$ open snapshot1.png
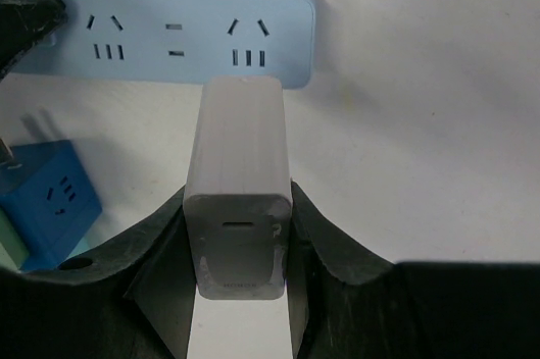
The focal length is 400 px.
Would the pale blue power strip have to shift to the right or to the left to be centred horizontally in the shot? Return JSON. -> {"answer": "right"}
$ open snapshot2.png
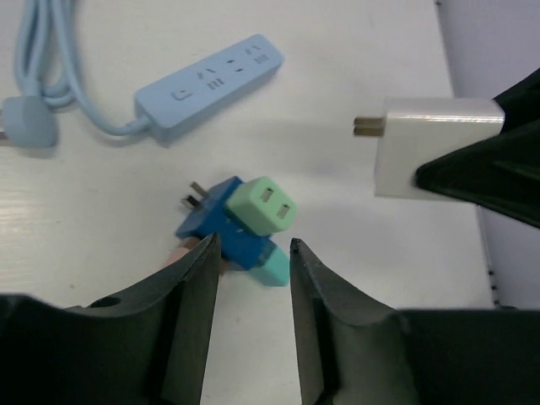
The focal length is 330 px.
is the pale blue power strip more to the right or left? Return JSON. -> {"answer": "left"}
